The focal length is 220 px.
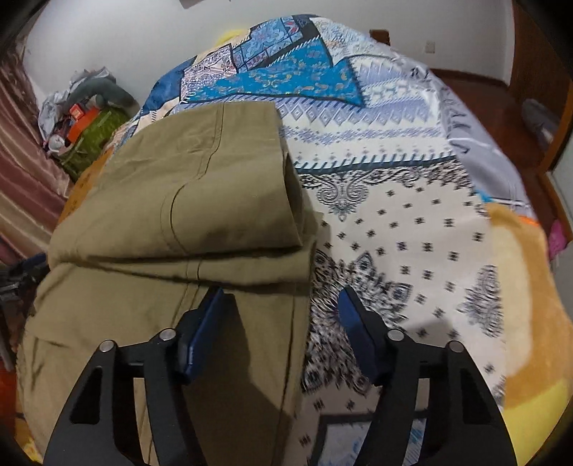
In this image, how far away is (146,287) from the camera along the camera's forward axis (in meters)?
0.122

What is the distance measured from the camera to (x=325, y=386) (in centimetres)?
10.1

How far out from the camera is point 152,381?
1.93 inches

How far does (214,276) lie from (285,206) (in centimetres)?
5.5

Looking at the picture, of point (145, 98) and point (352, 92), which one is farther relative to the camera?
point (145, 98)

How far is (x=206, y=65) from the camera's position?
0.461 m

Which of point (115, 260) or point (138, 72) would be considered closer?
point (115, 260)

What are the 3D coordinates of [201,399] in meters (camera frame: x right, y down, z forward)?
(-0.037, 0.077, 0.079)

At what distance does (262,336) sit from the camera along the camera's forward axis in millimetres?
106

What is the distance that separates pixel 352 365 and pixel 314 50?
1.566 feet

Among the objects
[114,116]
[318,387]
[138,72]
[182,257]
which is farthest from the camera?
[114,116]

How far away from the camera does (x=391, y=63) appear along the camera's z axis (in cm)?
22.9

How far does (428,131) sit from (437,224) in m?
0.128

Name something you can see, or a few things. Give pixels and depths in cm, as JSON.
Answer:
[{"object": "patchwork bedspread", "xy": [394, 179], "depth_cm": 17.2}]

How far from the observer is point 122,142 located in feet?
1.554

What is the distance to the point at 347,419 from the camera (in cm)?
9.2

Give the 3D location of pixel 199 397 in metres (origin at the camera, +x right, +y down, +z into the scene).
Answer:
(-0.039, 0.076, 0.079)

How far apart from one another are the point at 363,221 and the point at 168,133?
22.2cm
